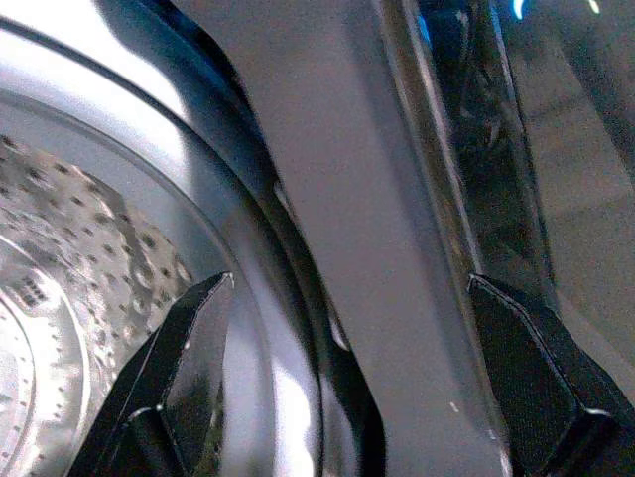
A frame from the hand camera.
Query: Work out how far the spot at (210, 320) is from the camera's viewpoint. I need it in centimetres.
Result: It's 9.3cm away.
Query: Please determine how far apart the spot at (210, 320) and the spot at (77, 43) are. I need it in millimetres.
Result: 182mm or so.
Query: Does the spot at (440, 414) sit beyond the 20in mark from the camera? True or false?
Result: False
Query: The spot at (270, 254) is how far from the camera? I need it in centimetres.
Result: Its depth is about 24.3cm.
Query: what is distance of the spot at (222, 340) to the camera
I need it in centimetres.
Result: Close to 10.4cm.
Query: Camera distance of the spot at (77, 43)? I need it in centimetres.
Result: 19.8cm.
